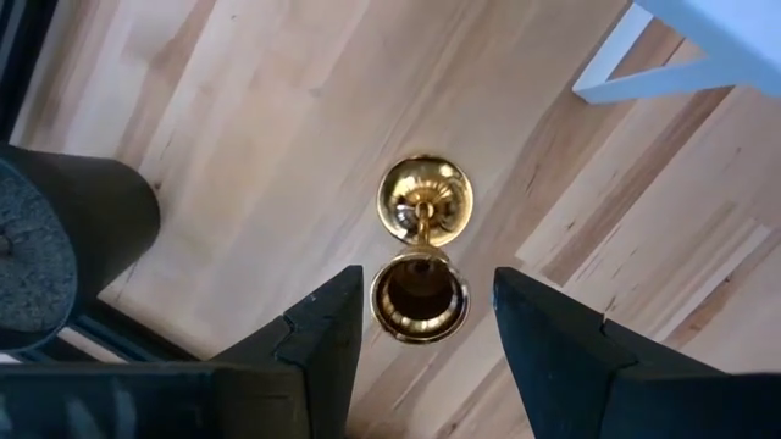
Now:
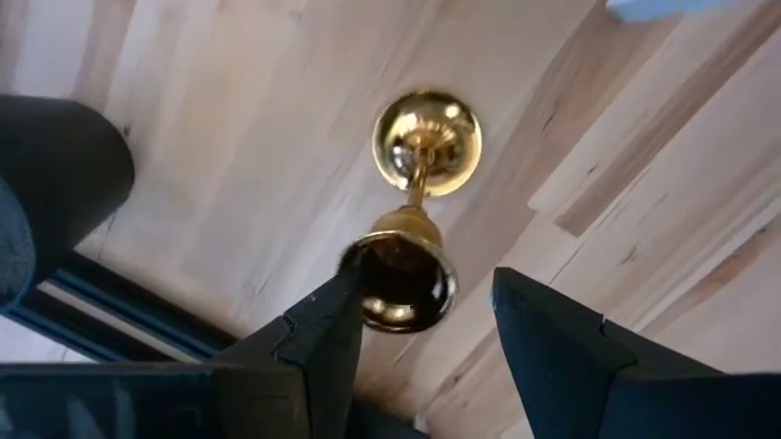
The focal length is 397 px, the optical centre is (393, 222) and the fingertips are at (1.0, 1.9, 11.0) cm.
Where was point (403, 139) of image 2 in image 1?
[405, 197]
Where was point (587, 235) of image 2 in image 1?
[570, 284]
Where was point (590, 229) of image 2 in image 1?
[572, 279]
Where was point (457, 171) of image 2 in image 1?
[451, 225]
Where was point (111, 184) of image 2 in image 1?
[142, 231]
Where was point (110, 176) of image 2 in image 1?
[141, 225]
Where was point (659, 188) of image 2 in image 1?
[631, 242]
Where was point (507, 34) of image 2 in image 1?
[493, 110]
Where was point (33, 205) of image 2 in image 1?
[82, 247]
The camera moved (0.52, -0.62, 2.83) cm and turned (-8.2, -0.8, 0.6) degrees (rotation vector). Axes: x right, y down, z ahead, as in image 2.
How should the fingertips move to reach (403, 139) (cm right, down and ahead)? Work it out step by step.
Same point in image 1: (405, 197)
Lens distortion: small
Corrected for the turn = (405, 197) rotated by (8.2, 0.8, -0.6) degrees = (410, 139)
Disparity in x = 410 - 403 = 7 px, too small to triangulate
Depth by eye ≈ 23.9 cm
Right of the camera = (x - centre x) × depth / focal length = (403 - 393) × 23.9 / 397 = 0.6 cm
Down from the camera = (y - centre y) × depth / focal length = (139 - 222) × 23.9 / 397 = -5.0 cm
From the fingertips = (right, down, depth) - fingertips = (0.6, -5.0, 23.9) - (1.0, 1.9, 11.0) = (-0.4, -6.9, 12.9) cm
If I closed now, would that point be between the fingertips? no
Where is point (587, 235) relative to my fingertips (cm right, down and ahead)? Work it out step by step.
Same point in image 1: (570, 284)
Lens distortion: small
Corrected for the turn = (570, 284) rotated by (8.2, 0.8, -0.6) degrees = (575, 225)
Disparity in x = 575 - 587 = -12 px
Pixels from centre = 575 - 393 = 182 px
Depth = (focal length × move right - pixels from centre × move ahead) / disparity = (397 × 0.52 - 182 × 2.83) / (-12) = (206.44 - 515.06) / (-12) = -308.62 / (-12) = 25.7 cm
Right of the camera ≈ 12.8 cm
Down from the camera ≈ 0.9 cm
From the fingertips = (right, down, depth) - fingertips = (12.8, 0.9, 25.7) - (1.0, 1.9, 11.0) = (11.8, -1.0, 14.7) cm
If I closed now, would that point be between the fingertips? no
